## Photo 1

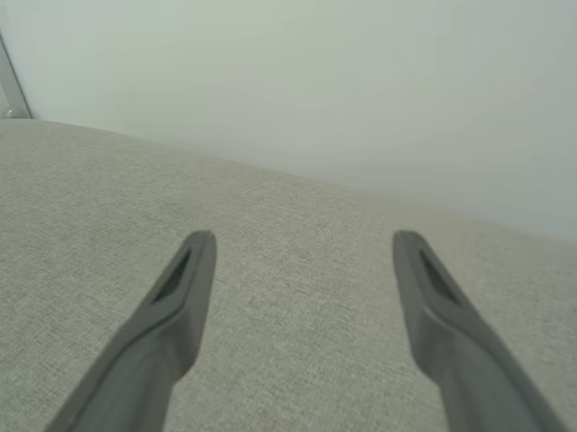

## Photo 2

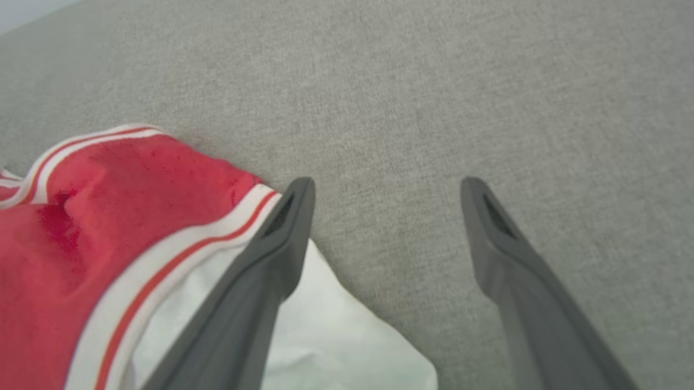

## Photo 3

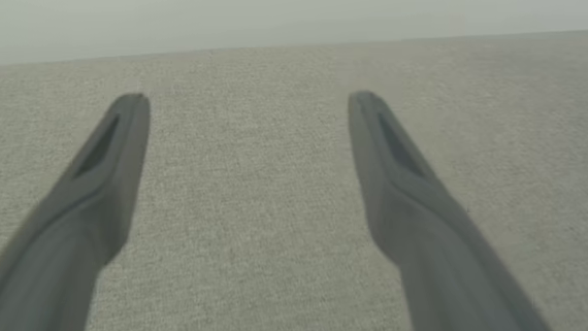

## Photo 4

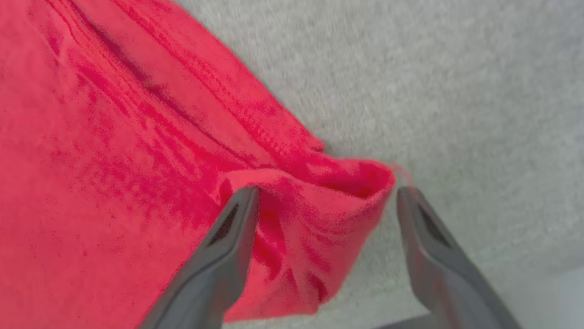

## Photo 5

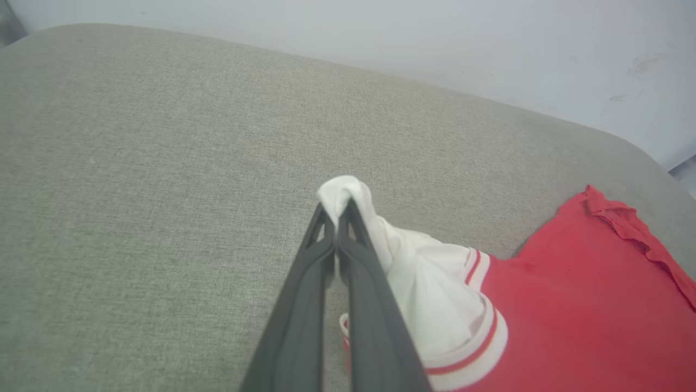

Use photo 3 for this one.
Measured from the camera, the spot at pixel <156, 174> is 29.9 centimeters away.
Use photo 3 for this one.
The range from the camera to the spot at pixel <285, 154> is 32.5 centimeters.
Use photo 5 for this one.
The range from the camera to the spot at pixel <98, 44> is 29.3 centimeters.
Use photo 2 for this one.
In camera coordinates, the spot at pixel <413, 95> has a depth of 19.4 centimeters.
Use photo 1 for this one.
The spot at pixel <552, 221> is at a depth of 45.8 centimeters.
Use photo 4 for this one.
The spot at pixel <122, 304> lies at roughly 16.4 centimeters from the camera.
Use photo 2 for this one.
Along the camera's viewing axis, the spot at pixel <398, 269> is 16.3 centimeters out.
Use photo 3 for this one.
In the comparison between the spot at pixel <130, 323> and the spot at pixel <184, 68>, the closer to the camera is the spot at pixel <130, 323>.
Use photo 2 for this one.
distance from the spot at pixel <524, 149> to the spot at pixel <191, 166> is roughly 16.0 centimeters
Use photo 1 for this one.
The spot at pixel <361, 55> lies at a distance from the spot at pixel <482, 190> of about 19.8 centimeters.
